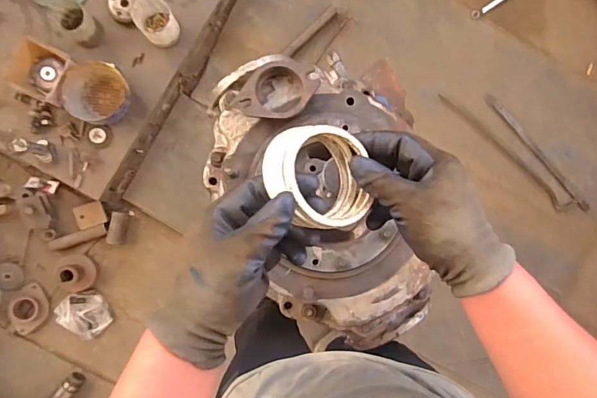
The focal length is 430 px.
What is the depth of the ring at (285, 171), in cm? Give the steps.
Edge pixels: (263, 155), (367, 155)
True size: about 9.1 cm
Apparent size = 367 - 263 = 104 px
Distance = focal length * true size / apparent size = 430 * 9.1 / 104 = 37.6 cm
